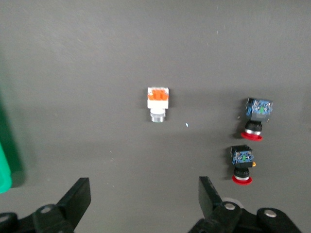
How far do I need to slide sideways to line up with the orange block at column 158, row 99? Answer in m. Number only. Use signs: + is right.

0.012

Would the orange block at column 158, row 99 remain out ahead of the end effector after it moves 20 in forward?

Nope

